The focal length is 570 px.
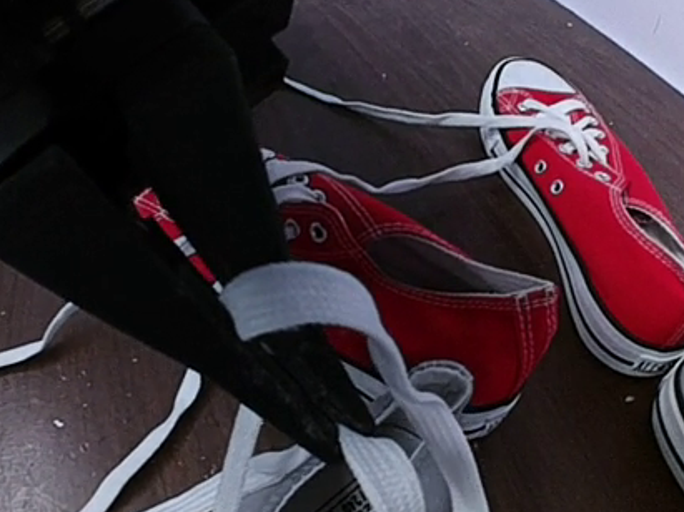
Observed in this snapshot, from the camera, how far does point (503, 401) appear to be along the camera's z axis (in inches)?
8.35

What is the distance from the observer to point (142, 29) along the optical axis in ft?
0.25

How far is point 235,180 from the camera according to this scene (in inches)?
3.34

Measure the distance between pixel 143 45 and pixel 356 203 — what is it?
6.71 inches

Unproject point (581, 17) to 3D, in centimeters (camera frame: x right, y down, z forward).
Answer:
(29.5, -29.6, 61.3)

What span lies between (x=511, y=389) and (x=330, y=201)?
0.365 feet

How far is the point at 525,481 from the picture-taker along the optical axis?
21.8cm

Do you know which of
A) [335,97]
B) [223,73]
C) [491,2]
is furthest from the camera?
[491,2]

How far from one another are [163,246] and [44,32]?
0.04 m

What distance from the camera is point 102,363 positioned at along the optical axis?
0.817ft

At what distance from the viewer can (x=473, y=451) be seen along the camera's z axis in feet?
0.75

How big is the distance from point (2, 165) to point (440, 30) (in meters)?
0.51

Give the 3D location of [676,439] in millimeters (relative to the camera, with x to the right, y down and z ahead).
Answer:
(146, 82, 210)

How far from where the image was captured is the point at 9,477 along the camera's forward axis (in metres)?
0.20

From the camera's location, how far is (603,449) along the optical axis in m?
0.23

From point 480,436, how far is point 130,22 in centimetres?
20.8

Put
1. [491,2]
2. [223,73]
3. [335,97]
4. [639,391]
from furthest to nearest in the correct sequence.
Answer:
[491,2] → [335,97] → [639,391] → [223,73]

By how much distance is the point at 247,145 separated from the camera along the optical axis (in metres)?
0.09

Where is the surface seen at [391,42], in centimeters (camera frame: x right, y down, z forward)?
(4.4, -19.3, 48.5)

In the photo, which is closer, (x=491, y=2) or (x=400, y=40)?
(x=400, y=40)

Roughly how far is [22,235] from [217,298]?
3.3cm

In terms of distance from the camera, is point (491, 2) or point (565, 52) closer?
point (565, 52)

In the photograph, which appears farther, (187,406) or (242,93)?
(187,406)
